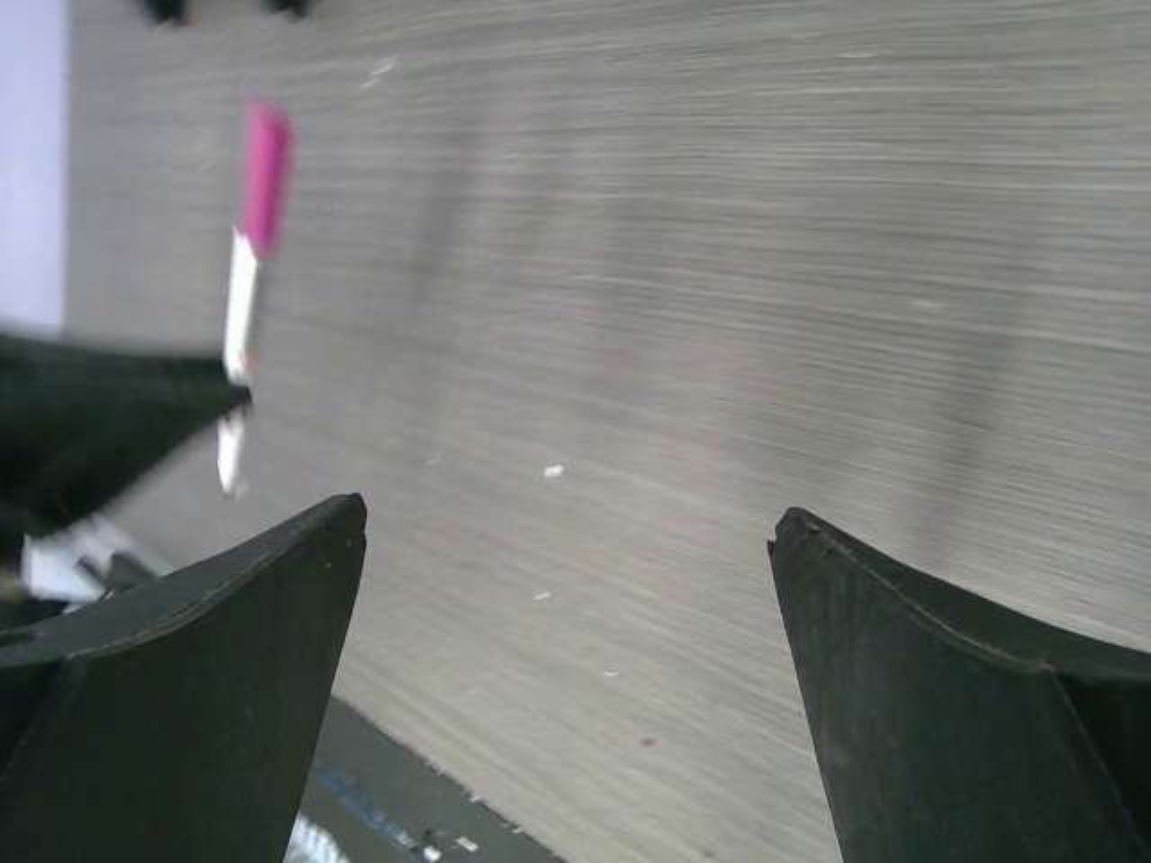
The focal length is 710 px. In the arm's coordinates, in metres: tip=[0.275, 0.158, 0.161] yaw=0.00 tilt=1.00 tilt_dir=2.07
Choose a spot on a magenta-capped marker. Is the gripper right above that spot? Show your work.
Magenta-capped marker: pixel (270, 133)
Where the gripper would land: (795, 466)
Gap right in the image ≈ -0.109 m
Gap up in the image ≈ 0.102 m
Image right, in the arm's axes = (cos(yaw), sin(yaw)) = (cos(0.00), sin(0.00)) = (1.000, 0.000)
Image up, in the arm's axes = (-sin(yaw), cos(yaw)) = (0.000, 1.000)
Move = gap right × image right + gap up × image up = -0.109 × (1.000, 0.000) + 0.102 × (0.000, 1.000) = (-0.109, 0.102) m
Goal = tip + move = (0.275, 0.158) + (-0.109, 0.102) = (0.166, 0.260) m
Length of the move = √((-0.109)² + 0.102²) = 0.149 m
Lined up (within 0.02 m)? 0.149 ≥ 0.02, so no
